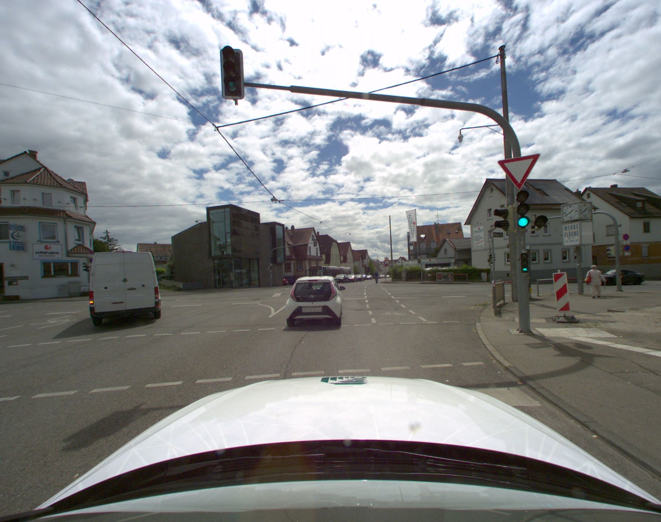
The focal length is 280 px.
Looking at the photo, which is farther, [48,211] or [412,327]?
[48,211]

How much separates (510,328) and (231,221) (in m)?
31.3

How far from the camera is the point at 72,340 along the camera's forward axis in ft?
25.9

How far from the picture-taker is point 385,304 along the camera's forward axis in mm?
13275

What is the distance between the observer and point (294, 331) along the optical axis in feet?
24.7

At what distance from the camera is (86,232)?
29.4 metres

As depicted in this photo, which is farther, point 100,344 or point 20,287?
point 20,287

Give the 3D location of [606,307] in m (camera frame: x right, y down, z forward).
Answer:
(9.77, 1.62, 9.48)

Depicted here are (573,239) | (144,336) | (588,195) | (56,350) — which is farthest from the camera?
(588,195)

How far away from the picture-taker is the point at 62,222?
27046 mm

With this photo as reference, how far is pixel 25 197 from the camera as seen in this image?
26066mm

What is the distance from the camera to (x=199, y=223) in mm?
36547

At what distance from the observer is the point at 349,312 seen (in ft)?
35.5

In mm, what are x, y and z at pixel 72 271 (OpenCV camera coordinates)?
(-24427, 1027, 27369)

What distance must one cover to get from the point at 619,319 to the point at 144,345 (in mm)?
11687

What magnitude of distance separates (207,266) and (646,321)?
36.4 m

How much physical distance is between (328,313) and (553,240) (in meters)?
34.8

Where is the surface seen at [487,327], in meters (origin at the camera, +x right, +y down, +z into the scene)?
(4.10, 1.71, 7.10)

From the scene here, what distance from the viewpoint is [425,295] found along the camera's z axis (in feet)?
57.8

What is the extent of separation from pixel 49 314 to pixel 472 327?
18818 millimetres

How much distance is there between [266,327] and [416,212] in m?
40.2

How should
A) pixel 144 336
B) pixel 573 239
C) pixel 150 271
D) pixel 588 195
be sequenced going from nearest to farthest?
1. pixel 144 336
2. pixel 150 271
3. pixel 573 239
4. pixel 588 195

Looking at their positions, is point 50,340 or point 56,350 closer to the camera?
point 56,350
